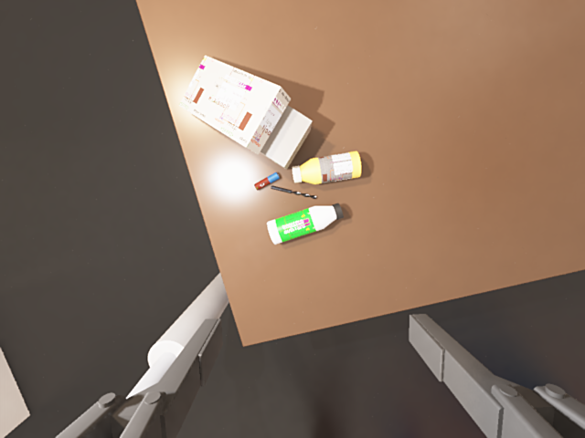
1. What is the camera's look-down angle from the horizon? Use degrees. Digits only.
82
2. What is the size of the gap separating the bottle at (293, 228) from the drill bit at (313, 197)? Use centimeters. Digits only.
1.7
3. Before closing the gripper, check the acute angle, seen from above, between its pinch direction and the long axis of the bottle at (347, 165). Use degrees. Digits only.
8
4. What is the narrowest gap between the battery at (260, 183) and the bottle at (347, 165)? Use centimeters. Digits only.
2.8
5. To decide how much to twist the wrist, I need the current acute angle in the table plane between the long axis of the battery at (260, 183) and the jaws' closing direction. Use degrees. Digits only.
27
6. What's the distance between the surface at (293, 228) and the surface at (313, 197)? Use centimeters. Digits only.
7.7
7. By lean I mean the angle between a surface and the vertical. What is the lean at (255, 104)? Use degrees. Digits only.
60
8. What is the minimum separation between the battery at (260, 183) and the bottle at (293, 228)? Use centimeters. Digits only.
6.5
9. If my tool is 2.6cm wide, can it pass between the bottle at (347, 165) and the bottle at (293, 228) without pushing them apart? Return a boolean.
true
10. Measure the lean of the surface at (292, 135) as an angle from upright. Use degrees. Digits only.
90
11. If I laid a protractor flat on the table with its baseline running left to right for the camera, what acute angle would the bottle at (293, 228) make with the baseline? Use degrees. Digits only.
19
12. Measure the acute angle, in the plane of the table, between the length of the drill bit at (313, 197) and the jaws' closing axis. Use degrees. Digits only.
15
